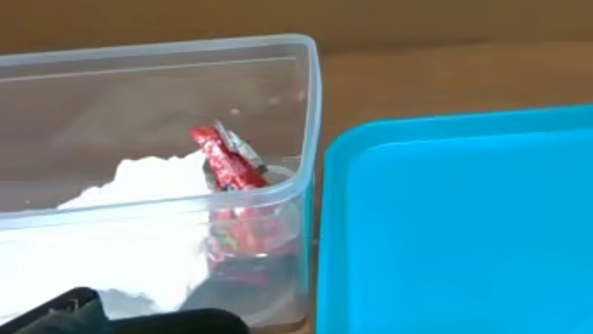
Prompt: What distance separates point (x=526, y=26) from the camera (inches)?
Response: Looks like 23 in.

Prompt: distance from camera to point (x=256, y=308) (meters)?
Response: Its depth is about 0.30 m.

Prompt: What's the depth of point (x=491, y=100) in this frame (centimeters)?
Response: Roughly 49 cm from the viewpoint.

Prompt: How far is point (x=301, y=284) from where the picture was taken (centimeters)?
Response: 29 cm, roughly.

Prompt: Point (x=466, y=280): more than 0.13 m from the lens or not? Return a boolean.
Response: True

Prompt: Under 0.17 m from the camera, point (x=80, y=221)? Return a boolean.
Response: False

